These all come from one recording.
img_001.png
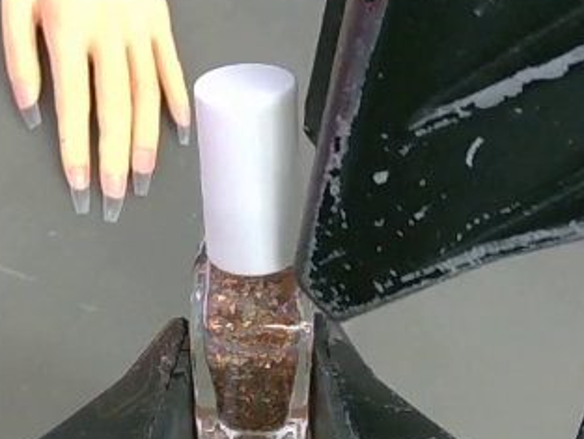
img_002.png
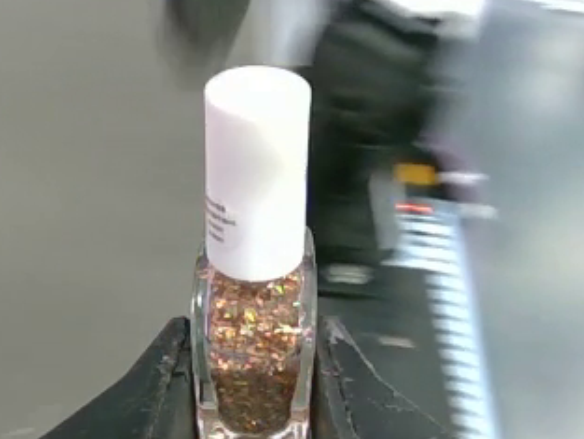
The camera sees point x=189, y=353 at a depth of 124 millimeters.
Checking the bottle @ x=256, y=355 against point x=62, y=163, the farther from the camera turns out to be point x=62, y=163.
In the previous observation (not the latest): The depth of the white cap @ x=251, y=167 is 105 millimeters.
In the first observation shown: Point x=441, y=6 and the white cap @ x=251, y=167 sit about 35 millimeters from each other.
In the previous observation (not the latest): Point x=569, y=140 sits 91 millimeters from the camera.
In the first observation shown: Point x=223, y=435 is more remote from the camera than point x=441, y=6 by 38 millimeters.
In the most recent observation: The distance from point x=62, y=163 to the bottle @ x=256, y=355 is 383 millimeters.
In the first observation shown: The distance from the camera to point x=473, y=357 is 364 millimeters.
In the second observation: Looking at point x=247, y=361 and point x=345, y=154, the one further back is point x=345, y=154.
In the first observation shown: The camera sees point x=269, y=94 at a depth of 102 millimeters.
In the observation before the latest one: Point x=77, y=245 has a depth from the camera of 349 millimeters.
